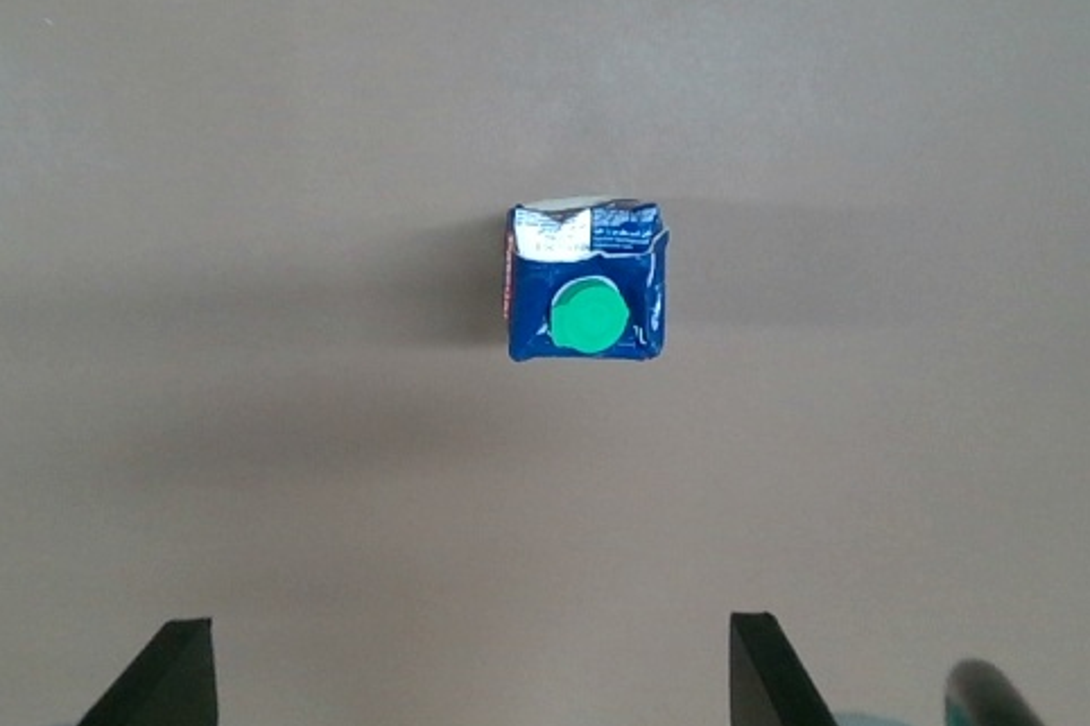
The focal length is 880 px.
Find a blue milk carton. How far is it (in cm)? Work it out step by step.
Position in the image: (582, 281)
Endpoints: (586, 197), (586, 356)
Size in the image = 356 − 197 = 159 px
Physical size ≈ 6.9 cm
Depth = focal length × physical size ÷ size in the image = 880 × 6.9 ÷ 159 = 38.2 cm
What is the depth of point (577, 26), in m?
0.552
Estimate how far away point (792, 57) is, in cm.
55.6
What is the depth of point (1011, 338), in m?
0.587
